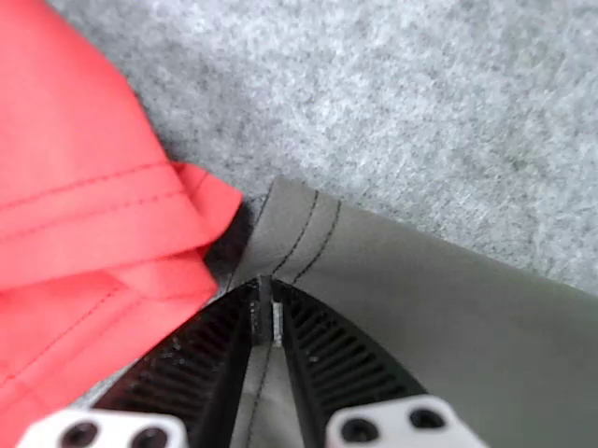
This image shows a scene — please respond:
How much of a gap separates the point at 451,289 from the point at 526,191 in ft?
0.114

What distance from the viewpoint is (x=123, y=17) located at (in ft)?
0.347

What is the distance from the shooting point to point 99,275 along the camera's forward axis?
0.351 feet

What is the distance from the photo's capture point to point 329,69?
111mm

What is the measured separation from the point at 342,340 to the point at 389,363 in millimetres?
11

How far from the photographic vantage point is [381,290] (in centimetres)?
12.2

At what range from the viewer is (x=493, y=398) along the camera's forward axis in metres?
0.130

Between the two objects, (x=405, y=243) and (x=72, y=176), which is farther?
(x=405, y=243)

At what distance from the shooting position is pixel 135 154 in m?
0.084

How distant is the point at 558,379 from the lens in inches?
5.13

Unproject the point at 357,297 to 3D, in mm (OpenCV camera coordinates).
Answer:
(20, 23, 122)

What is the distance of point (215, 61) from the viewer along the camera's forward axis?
10.9 cm

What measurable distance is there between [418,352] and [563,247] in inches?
2.07

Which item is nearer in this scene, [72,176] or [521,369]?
[72,176]

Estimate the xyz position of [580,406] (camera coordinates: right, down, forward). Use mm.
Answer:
(92, 60, 134)

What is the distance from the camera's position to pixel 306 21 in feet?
0.353

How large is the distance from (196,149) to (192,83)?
17mm

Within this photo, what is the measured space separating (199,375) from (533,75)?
11.2 cm

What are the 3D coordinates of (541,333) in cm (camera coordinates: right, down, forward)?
(7.5, 3.4, 12.6)

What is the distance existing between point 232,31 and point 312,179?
0.043 m

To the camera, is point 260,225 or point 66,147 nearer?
point 66,147
